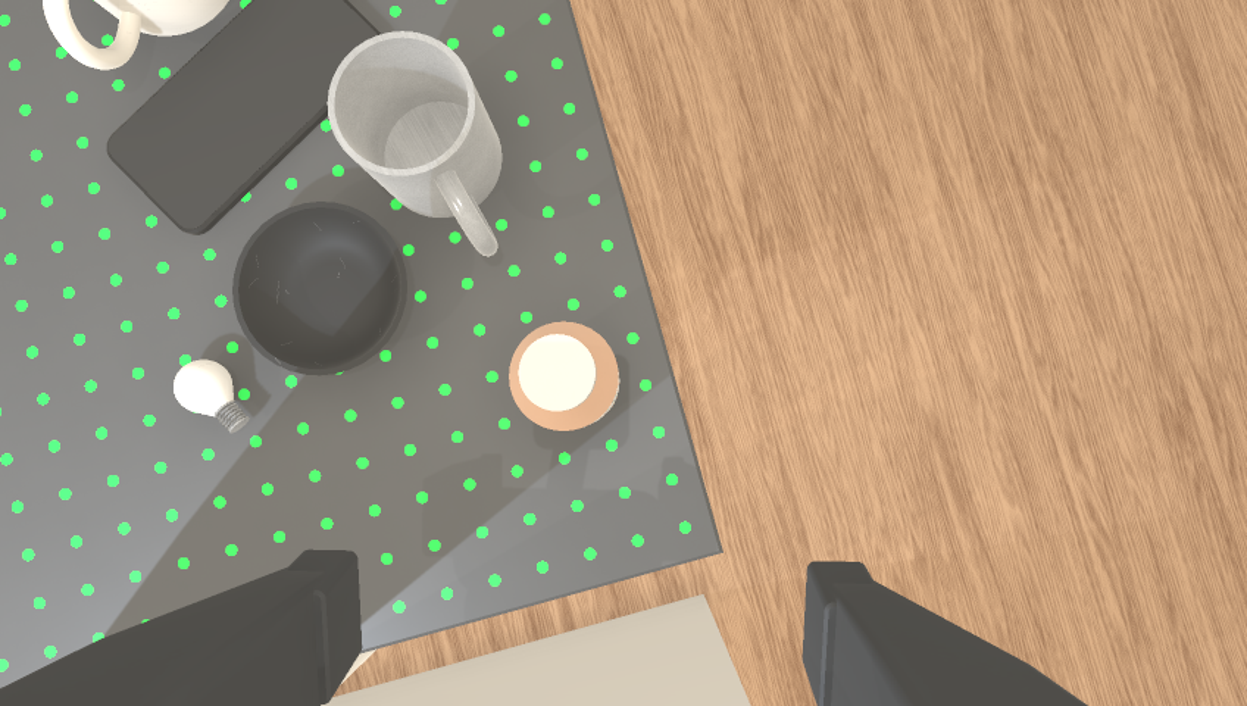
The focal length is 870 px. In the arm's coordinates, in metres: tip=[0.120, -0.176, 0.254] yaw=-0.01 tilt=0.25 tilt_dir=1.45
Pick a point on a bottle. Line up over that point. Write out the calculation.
Bottle: at (563, 377)
Where the gripper would land: (611, 468)
Error right in the image: about -0.017 m
Error up in the image: about 0.044 m
Image right, in the arm's axes = (cos(yaw), sin(yaw)) = (cos(-0.01), sin(-0.01)) = (1.000, -0.010)
Image up, in the arm's axes = (-sin(yaw), cos(yaw)) = (0.010, 1.000)
Move = error right * image right + error up * image up = -0.017 * (1.000, -0.010) + 0.044 * (0.010, 1.000) = (-0.017, 0.044) m
Target = tip + move = (0.120, -0.176) + (-0.017, 0.044) = (0.103, -0.132) m
Distance to move = sqrt((-0.017)^2 + 0.044^2) = 0.047 m
Already lined up (within 0.02 m)? 0.047 >= 0.02, so no
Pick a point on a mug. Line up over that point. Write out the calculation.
Mug: at (413, 124)
Where the gripper would land: (611, 468)
Error right in the image: about -0.108 m
Error up in the image: about 0.181 m
Image right, in the arm's axes = (cos(yaw), sin(yaw)) = (cos(-0.01), sin(-0.01)) = (1.000, -0.010)
Image up, in the arm's axes = (-sin(yaw), cos(yaw)) = (0.010, 1.000)
Move = error right * image right + error up * image up = -0.108 * (1.000, -0.010) + 0.181 * (0.010, 1.000) = (-0.106, 0.182) m
Target = tip + move = (0.120, -0.176) + (-0.106, 0.182) = (0.014, 0.006) m
Distance to move = sqrt((-0.106)^2 + 0.182^2) = 0.211 m
Already lined up (within 0.02 m)? 0.211 >= 0.02, so no
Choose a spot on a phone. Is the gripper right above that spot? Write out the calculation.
Phone: at (237, 108)
Where the gripper would land: (611, 468)
Error right in the image: about -0.200 m
Error up in the image: about 0.187 m
Image right, in the arm's axes = (cos(yaw), sin(yaw)) = (cos(-0.01), sin(-0.01)) = (1.000, -0.010)
Image up, in the arm's axes = (-sin(yaw), cos(yaw)) = (0.010, 1.000)
Move = error right * image right + error up * image up = -0.200 * (1.000, -0.010) + 0.187 * (0.010, 1.000) = (-0.198, 0.189) m
Target = tip + move = (0.120, -0.176) + (-0.198, 0.189) = (-0.078, 0.013) m
Distance to move = sqrt((-0.198)^2 + 0.189^2) = 0.274 m
Lined up (within 0.02 m)? 0.274 >= 0.02, so no
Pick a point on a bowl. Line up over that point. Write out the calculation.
Bowl: at (319, 289)
Where the gripper would land: (611, 468)
Error right in the image: about -0.155 m
Error up in the image: about 0.092 m
Image right, in the arm's axes = (cos(yaw), sin(yaw)) = (cos(-0.01), sin(-0.01)) = (1.000, -0.010)
Image up, in the arm's axes = (-sin(yaw), cos(yaw)) = (0.010, 1.000)
Move = error right * image right + error up * image up = -0.155 * (1.000, -0.010) + 0.092 * (0.010, 1.000) = (-0.154, 0.094) m
Target = tip + move = (0.120, -0.176) + (-0.154, 0.094) = (-0.034, -0.082) m
Distance to move = sqrt((-0.154)^2 + 0.094^2) = 0.180 m
Already lined up (within 0.02 m)? 0.180 >= 0.02, so no
